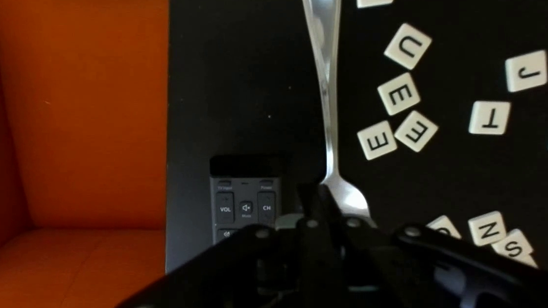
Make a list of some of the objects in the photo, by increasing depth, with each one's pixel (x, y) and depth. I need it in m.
white letter tile: [525, 72]; 0.201 m
white letter tile: [409, 44]; 0.201 m
white letter tile: [399, 94]; 0.209 m
white letter tile: [490, 118]; 0.209 m
white letter tile: [416, 131]; 0.214 m
white letter tile: [376, 140]; 0.217 m
black remote control: [237, 203]; 0.218 m
white letter tile: [487, 229]; 0.228 m
white letter tile: [515, 245]; 0.230 m

